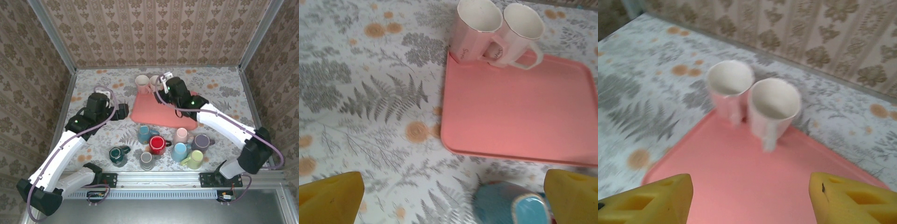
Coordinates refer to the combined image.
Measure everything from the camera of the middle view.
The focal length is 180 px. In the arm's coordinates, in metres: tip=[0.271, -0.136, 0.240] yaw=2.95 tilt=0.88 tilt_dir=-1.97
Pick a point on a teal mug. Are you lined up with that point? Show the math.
Teal mug: at (508, 205)
Going straight down, the gripper lands at: (420, 186)
Error right in the picture ~ 0.101 m
Error up in the picture ~ -0.024 m
Picture right, in the arm's axes = (cos(yaw), sin(yaw)) = (cos(2.95), sin(2.95)) = (-0.982, 0.190)
Picture up, in the arm's axes = (-sin(yaw), cos(yaw)) = (-0.190, -0.982)
Move = error right * picture right + error up * picture up = 0.101 * (-0.982, 0.190) + (-0.024) * (-0.190, -0.982) = (-0.095, 0.043) m
New position = tip + move = (0.271, -0.136) + (-0.095, 0.043) = (0.176, -0.093) m
Distance to move = sqrt((-0.095)**2 + 0.043**2) = 0.104 m
Lined up (within 0.02 m)? 0.104 >= 0.02, so no
